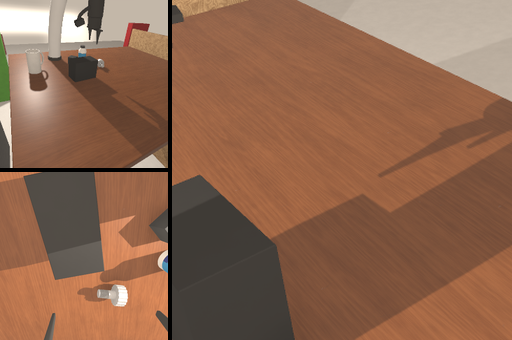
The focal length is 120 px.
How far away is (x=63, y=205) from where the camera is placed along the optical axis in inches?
5.37

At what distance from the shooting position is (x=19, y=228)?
0.758 feet

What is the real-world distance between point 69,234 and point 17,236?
0.143 m

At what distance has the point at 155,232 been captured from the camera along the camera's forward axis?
0.251 meters

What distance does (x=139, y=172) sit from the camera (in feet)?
0.718

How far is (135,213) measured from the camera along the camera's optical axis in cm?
24.2

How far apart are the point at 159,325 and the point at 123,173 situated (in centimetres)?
41.2

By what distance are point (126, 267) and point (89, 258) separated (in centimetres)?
15.2

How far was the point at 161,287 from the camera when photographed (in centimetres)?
31.4

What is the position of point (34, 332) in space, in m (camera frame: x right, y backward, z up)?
(-0.145, -0.334, -0.222)

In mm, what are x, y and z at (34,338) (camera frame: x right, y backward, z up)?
(-148, -344, -250)

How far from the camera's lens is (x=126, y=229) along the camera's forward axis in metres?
0.252

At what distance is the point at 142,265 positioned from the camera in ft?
0.934

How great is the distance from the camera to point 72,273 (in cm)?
16.8

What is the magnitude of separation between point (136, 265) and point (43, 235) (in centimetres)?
22.3

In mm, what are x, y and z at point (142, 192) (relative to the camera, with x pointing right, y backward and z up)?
(104, -231, 113)
